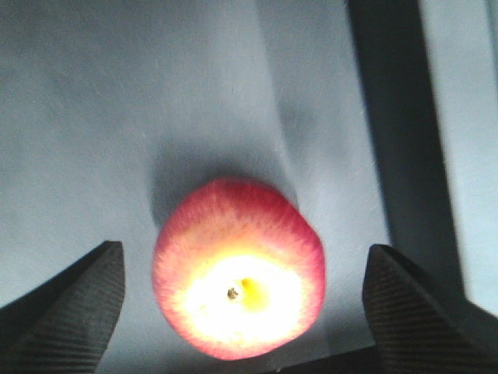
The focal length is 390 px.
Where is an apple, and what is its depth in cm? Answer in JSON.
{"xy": [239, 269], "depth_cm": 14.1}
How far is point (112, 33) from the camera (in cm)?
18.2
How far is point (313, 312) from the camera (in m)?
0.15
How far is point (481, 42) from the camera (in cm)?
14.1
